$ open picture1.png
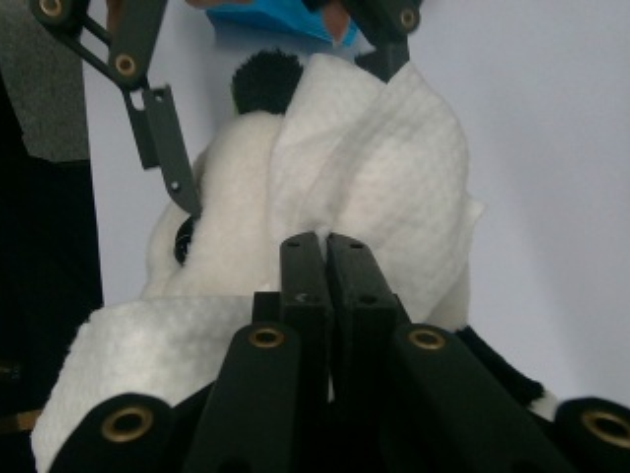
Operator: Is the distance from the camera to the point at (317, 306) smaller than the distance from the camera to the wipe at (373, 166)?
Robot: yes
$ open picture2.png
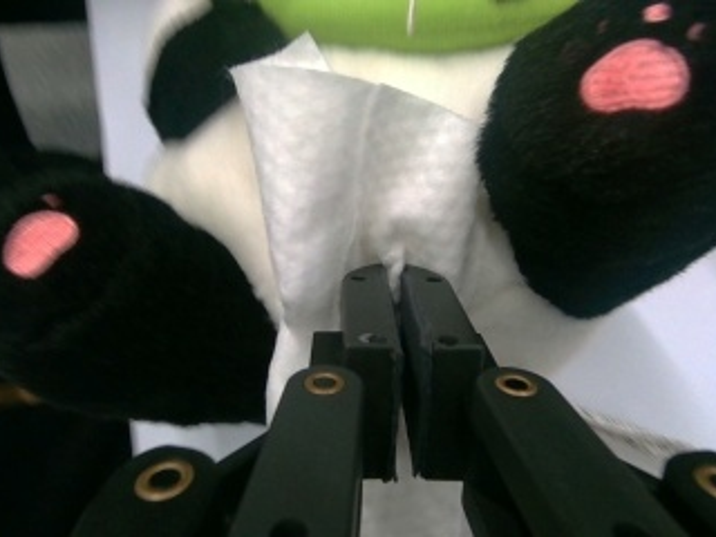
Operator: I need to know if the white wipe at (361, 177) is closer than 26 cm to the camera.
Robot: yes
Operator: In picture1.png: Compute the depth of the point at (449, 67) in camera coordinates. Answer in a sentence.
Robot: The distance between the lens and the point at (449, 67) is 31.9 cm.
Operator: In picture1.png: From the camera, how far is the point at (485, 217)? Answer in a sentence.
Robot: The z-distance from the camera to the point at (485, 217) is 27.3 cm.
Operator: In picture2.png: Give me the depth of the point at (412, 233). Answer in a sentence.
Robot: Seen from the camera, the point at (412, 233) lies at a depth of 12.0 cm.
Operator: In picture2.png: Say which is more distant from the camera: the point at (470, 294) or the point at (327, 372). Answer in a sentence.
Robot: Seen from the camera, of the point at (470, 294) and the point at (327, 372) the further one is the point at (470, 294).
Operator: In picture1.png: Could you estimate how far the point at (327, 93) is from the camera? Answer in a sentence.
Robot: Seen from the camera, the point at (327, 93) lies at a depth of 13.2 cm.
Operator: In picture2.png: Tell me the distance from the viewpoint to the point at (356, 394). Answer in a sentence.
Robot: Seen from the camera, the point at (356, 394) lies at a depth of 6.6 cm.
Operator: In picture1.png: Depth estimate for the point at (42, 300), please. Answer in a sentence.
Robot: The camera sees the point at (42, 300) at a depth of 28.9 cm.
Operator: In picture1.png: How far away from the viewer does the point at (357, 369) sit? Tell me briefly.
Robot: The scene depth at the point at (357, 369) is 7.6 cm.
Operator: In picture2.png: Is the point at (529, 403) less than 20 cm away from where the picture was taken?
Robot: yes
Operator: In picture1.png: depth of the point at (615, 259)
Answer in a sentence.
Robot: The estimated depth of the point at (615, 259) from the camera is 27.3 cm.
